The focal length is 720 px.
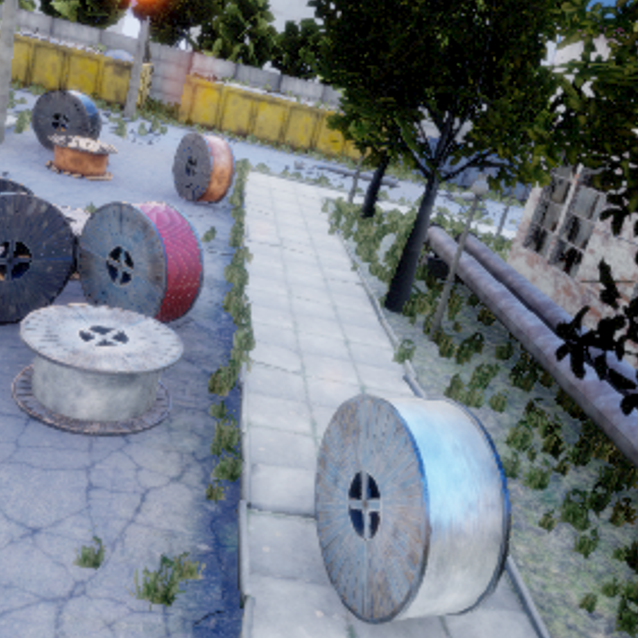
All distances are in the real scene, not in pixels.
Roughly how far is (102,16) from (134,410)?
4293 cm

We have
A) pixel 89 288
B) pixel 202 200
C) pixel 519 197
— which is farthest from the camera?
pixel 519 197

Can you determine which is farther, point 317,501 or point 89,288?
point 89,288

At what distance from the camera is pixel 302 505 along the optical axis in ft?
27.8

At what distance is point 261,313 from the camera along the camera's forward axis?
14367mm

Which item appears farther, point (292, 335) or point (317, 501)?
point (292, 335)

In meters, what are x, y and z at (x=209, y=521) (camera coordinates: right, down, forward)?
(-1.20, 2.17, 7.85)

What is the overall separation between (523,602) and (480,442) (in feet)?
7.63

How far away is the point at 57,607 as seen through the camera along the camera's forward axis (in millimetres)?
6219

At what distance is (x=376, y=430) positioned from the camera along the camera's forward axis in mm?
6893

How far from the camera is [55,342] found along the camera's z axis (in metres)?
8.86

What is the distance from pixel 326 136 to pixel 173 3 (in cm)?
1828

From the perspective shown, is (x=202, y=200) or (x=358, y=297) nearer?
(x=358, y=297)

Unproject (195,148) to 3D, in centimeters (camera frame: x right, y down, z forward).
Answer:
(-378, -520, 2160)

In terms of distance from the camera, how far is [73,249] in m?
11.3

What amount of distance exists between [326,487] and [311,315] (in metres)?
7.51

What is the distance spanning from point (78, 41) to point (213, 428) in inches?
1641

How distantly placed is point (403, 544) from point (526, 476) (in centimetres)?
462

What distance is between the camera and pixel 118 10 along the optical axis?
45.3 meters

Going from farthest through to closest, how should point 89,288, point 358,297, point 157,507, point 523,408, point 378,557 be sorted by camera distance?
point 358,297, point 523,408, point 89,288, point 157,507, point 378,557

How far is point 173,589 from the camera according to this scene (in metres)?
6.50

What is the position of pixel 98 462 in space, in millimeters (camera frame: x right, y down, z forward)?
(-2559, 1642, 8305)

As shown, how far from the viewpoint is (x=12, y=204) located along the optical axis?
1026 cm
